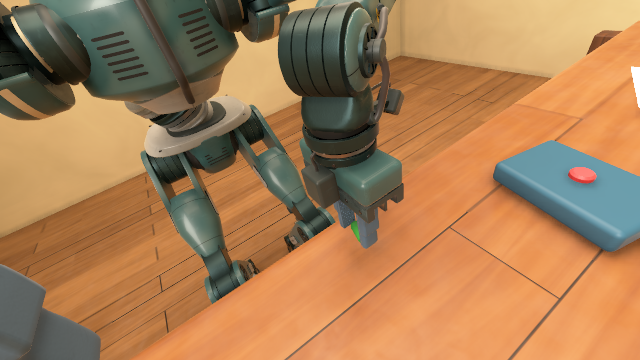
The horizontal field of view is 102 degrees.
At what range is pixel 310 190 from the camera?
26.2cm

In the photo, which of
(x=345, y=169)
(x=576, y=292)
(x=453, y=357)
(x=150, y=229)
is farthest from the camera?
(x=150, y=229)

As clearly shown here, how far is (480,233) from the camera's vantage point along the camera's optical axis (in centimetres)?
34.7

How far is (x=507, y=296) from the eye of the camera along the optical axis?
0.931 ft

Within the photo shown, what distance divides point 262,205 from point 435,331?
53.30 inches

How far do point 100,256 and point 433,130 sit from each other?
218.8 centimetres

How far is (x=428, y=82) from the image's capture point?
236.4cm

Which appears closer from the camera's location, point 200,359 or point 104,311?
point 200,359

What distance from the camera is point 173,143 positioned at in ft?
2.227

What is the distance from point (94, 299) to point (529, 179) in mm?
1755

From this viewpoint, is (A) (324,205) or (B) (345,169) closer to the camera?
(B) (345,169)

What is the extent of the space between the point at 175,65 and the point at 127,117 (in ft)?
6.296

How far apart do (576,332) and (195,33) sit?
635 mm

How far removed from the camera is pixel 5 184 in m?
1.724

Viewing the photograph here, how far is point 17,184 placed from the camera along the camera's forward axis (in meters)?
1.756

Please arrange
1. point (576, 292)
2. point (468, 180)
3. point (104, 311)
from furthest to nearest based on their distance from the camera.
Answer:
1. point (104, 311)
2. point (468, 180)
3. point (576, 292)

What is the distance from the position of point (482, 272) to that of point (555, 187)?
0.152m

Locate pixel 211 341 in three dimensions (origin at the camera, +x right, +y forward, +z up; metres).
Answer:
(-0.129, 0.310, -0.192)

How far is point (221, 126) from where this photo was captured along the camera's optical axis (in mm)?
713

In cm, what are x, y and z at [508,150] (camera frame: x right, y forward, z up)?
(33.0, 45.7, 5.2)

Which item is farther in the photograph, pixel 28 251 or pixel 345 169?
pixel 28 251

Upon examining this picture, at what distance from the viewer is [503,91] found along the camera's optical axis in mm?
1984

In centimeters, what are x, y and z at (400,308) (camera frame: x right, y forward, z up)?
(9.1, 29.6, -14.6)
